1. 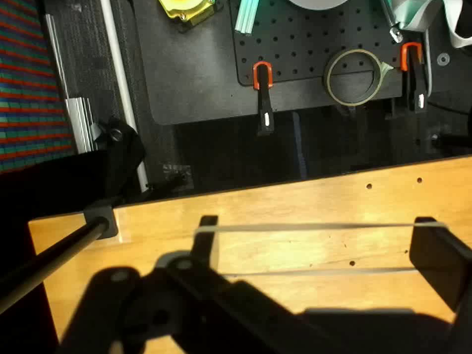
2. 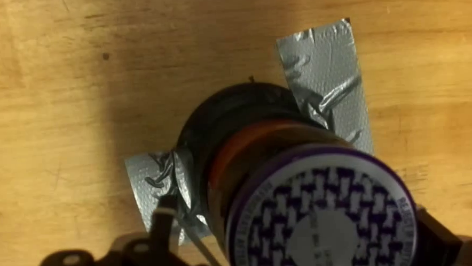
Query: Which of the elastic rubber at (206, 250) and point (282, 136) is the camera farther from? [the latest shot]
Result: elastic rubber at (206, 250)
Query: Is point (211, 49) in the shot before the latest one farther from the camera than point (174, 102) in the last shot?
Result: yes
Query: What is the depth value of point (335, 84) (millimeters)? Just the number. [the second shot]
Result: 265
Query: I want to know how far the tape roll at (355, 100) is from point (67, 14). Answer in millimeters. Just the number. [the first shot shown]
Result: 1362
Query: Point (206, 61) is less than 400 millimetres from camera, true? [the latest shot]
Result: yes
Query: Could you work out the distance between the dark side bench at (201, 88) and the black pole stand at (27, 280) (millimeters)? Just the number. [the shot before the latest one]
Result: 352
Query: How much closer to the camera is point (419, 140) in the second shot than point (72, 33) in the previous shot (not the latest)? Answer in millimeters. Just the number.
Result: 1213
